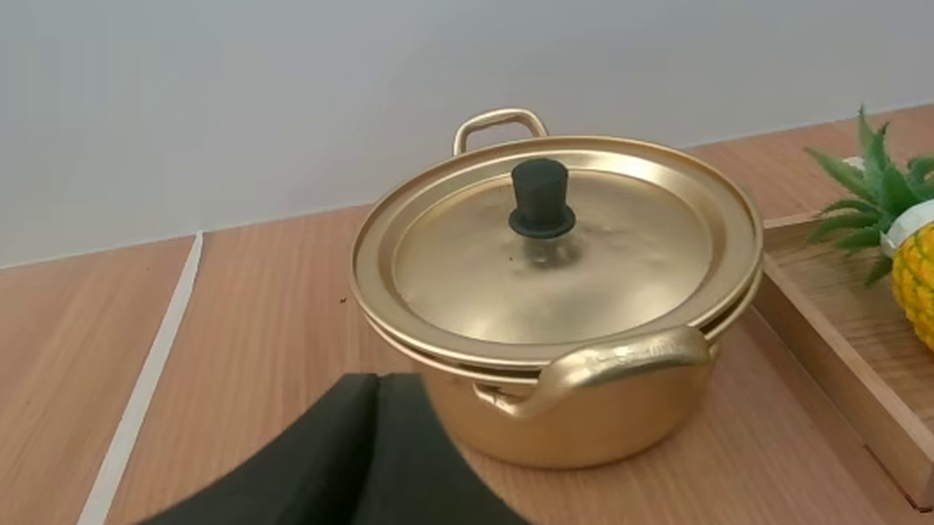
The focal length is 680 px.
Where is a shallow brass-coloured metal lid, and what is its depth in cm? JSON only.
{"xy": [662, 246], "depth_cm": 26.9}
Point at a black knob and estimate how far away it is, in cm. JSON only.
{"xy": [542, 217], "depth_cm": 27.8}
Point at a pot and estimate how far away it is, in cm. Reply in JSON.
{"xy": [561, 281], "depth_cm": 25.6}
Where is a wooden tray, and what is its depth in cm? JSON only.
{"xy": [929, 421], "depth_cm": 25.7}
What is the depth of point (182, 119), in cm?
45.8
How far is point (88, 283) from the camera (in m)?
0.460
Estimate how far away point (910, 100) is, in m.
0.511
